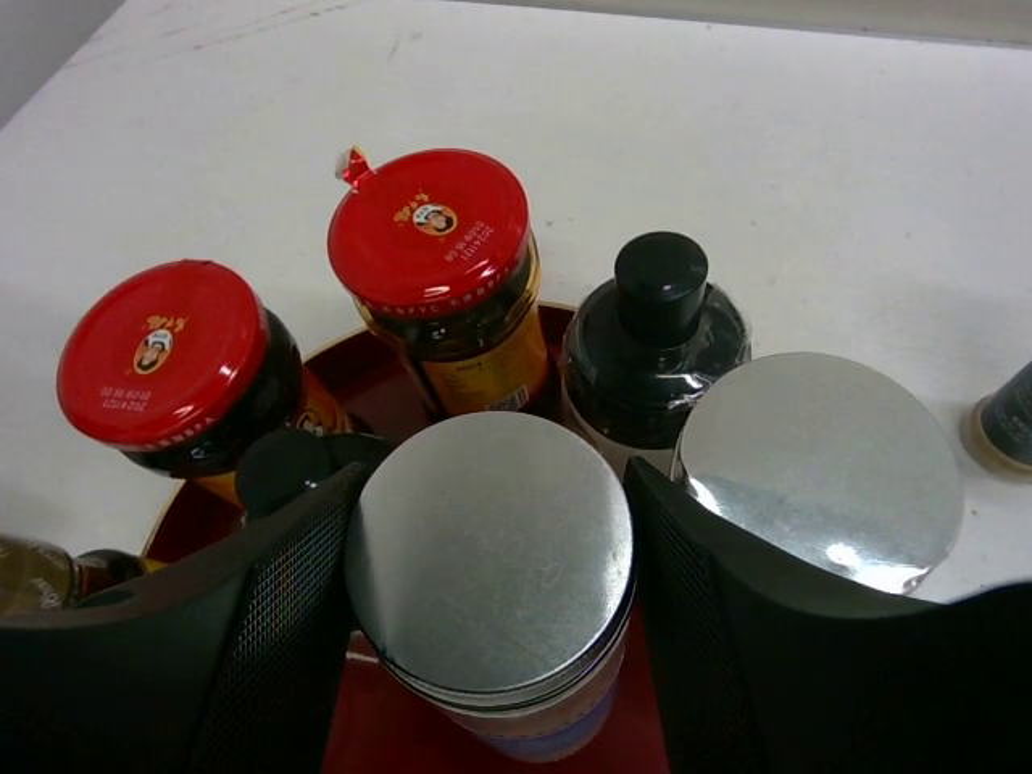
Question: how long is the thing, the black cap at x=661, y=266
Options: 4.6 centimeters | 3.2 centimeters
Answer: 3.2 centimeters

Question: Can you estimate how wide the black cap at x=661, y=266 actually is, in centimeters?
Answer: 2.2 centimeters

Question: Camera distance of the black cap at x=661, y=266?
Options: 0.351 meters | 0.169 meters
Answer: 0.169 meters

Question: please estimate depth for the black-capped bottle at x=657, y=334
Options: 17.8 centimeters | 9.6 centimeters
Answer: 17.8 centimeters

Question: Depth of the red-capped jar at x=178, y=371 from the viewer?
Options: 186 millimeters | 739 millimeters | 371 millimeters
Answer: 186 millimeters

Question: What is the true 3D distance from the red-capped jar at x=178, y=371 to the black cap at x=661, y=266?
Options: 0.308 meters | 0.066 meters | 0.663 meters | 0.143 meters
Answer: 0.143 meters

